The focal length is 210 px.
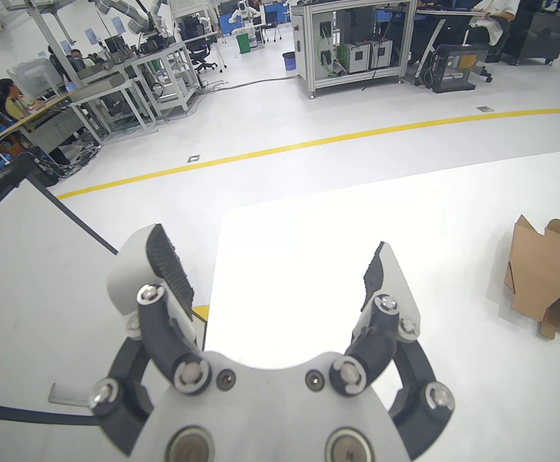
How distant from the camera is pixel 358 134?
188.1cm

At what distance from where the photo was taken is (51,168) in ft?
8.046

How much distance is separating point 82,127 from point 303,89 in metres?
3.532

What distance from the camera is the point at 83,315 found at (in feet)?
1.469

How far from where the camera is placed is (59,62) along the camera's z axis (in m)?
2.771

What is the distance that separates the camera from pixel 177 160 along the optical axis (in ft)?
7.333

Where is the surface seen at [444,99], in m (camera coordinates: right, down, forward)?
(1.830, -1.429, 2.086)

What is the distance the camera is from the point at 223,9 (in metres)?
5.789

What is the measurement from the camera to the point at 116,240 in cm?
158.4

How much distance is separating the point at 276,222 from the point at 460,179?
40.7cm

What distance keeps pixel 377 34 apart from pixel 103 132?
14.452 ft

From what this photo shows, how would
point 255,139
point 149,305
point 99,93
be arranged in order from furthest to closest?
point 99,93 → point 255,139 → point 149,305

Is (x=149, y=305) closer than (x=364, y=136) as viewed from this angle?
Yes

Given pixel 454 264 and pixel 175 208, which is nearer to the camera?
pixel 454 264

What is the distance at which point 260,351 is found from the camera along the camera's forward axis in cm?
29.1

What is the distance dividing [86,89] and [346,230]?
13.030 ft

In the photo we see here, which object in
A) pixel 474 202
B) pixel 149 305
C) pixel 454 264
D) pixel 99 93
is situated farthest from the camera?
pixel 99 93

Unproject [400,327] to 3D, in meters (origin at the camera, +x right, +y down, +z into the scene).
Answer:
(0.051, 0.038, 0.082)

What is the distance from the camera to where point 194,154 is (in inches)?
88.04

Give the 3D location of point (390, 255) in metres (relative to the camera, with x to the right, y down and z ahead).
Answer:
(0.062, 0.011, 0.109)

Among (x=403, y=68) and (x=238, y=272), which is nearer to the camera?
(x=238, y=272)

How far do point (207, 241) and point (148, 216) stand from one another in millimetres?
686

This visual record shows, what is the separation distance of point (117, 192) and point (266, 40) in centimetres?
631.6
